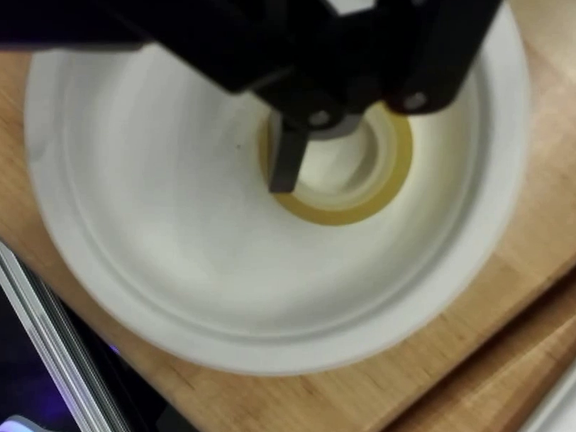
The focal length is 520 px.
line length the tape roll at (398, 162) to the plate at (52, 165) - 11 centimetres
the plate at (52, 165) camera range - 17 centimetres
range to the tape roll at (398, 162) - 17 centimetres
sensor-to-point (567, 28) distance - 17 centimetres
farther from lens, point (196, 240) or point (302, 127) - Point (196, 240)
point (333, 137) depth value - 17 centimetres
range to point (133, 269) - 17 centimetres
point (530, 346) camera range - 19 centimetres
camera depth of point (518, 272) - 18 centimetres
